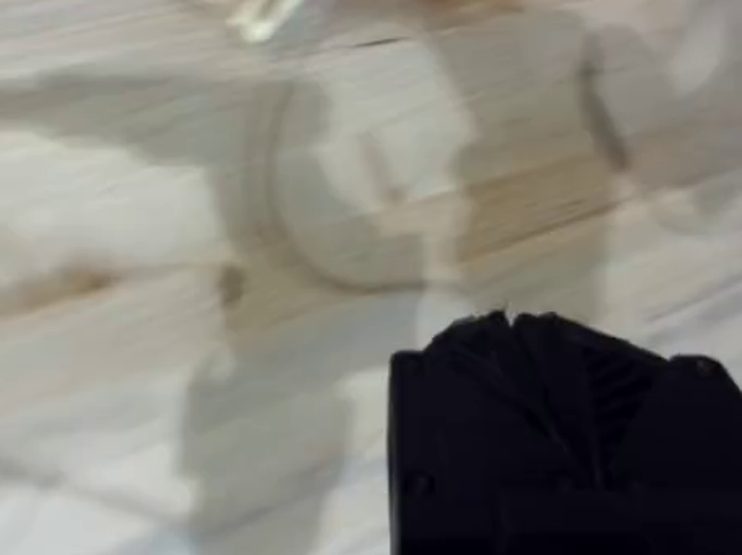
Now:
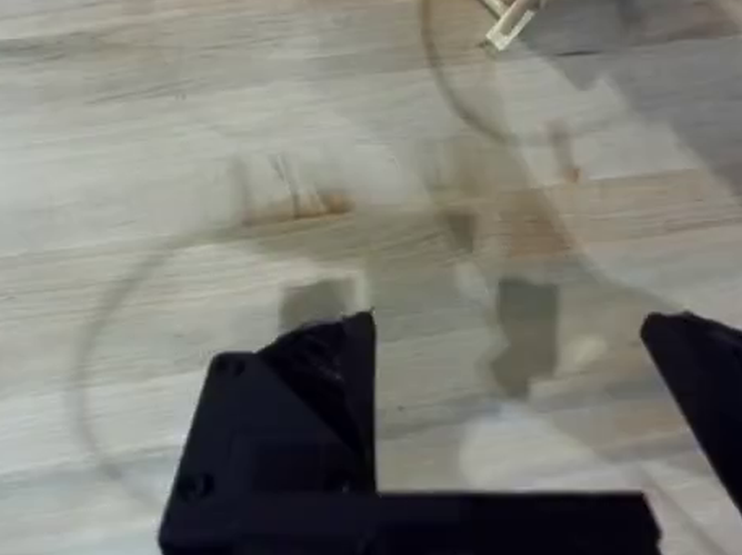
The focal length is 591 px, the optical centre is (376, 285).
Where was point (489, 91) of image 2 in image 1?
[276, 102]
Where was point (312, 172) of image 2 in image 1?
[40, 244]
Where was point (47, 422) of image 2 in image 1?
out of view
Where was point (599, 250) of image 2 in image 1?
[430, 280]
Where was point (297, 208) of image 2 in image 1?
[28, 297]
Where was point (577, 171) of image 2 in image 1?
[397, 192]
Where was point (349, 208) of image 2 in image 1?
[107, 284]
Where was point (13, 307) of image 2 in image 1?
out of view
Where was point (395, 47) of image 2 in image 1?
[133, 51]
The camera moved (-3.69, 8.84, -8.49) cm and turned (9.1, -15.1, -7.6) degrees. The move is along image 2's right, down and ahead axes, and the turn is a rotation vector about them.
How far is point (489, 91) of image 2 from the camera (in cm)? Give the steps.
Same point in image 1: (276, 102)
Lens distortion: small
Corrected for the turn = (276, 102) rotated by (-9.1, 15.1, 7.6) degrees = (451, 201)
Parallax in y = 201 - 91 = 110 px
Pixels from centre = 201 - 285 = -84 px
Depth = (focal length * move down - pixels from centre * move ahead) / parallax = (591 * 8.84 - (-84) * (-8.49)) / 110 = (5224.44 - 713.16) / 110 = 4511.28 / 110 = 41.0 cm
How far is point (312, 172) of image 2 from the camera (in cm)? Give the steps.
Same point in image 1: (40, 244)
Lens distortion: small
Corrected for the turn = (40, 244) rotated by (-9.1, 15.1, 7.6) degrees = (225, 308)
Parallax in y = 308 - 172 = 136 px
Pixels from centre = 308 - 285 = 23 px
Depth = (focal length * move down - pixels from centre * move ahead) / parallax = (591 * 8.84 - 23 * (-8.49)) / 136 = (5224.44 - (-195.27)) / 136 = 5419.71 / 136 = 39.9 cm
